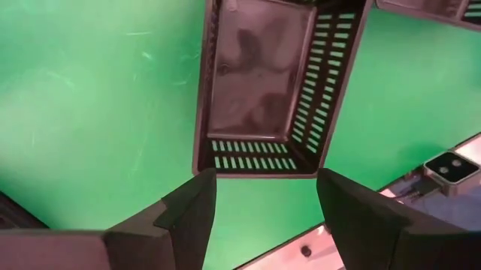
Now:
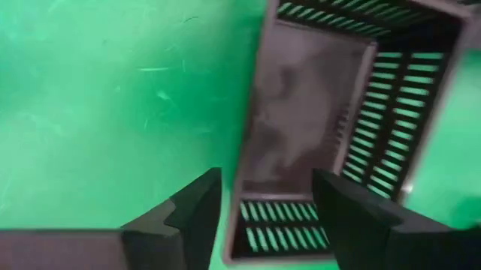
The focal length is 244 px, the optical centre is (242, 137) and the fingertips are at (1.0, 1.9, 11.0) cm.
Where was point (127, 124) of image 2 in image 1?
[120, 78]
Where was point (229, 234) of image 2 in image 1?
[196, 153]
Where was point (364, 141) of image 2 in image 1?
[309, 89]
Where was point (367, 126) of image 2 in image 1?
[311, 76]
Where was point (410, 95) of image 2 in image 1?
[337, 49]
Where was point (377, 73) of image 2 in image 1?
[317, 33]
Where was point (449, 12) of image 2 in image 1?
out of view
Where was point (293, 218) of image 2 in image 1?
[254, 151]
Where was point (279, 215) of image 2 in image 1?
[243, 149]
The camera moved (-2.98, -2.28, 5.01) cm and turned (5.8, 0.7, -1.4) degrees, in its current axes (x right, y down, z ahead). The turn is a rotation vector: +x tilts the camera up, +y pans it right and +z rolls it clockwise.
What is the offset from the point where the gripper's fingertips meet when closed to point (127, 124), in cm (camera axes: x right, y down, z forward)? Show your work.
In image 1: (120, 78)
Lens distortion: small
Without the rotation = (120, 78) rotated by (-5.8, -0.7, 1.4) degrees = (120, 100)
Disparity in y = 100 - 124 = -24 px
Pixels from centre = 100 - 137 = -37 px
Depth = (focal length * move down - pixels from centre * move ahead) / disparity = (244 * (-2.28) - (-37) * 5.01) / (-24) = (-556.32 - (-185.37)) / (-24) = -370.95 / (-24) = 15.5 cm
Right of the camera = (x - centre x) * depth / focal length = (127 - 242) * 15.5 / 244 = -7.3 cm
Down from the camera = (y - centre y) * depth / focal length = (124 - 137) * 15.5 / 244 = -0.8 cm
From the fingertips = (right, down, depth) - fingertips = (-7.3, -0.8, 15.5) - (1.0, 1.9, 11.0) = (-8.3, -2.7, 4.5) cm
If I closed now, would that point be between the fingertips? no
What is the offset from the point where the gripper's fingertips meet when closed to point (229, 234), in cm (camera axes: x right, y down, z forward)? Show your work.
In image 1: (196, 153)
Lens distortion: small
Without the rotation = (196, 153) rotated by (-5.8, -0.7, 1.4) degrees = (192, 177)
Disparity in y = 177 - 234 = -57 px
Pixels from centre = 177 - 137 = 40 px
Depth = (focal length * move down - pixels from centre * move ahead) / disparity = (244 * (-2.28) - 40 * 5.01) / (-57) = (-556.32 - 200.4) / (-57) = -756.72 / (-57) = 13.3 cm
Right of the camera = (x - centre x) * depth / focal length = (229 - 242) * 13.3 / 244 = -0.7 cm
Down from the camera = (y - centre y) * depth / focal length = (234 - 137) * 13.3 / 244 = 5.3 cm
From the fingertips = (right, down, depth) - fingertips = (-0.7, 5.3, 13.3) - (1.0, 1.9, 11.0) = (-1.7, 3.4, 2.3) cm
If I closed now, would that point be between the fingertips? no
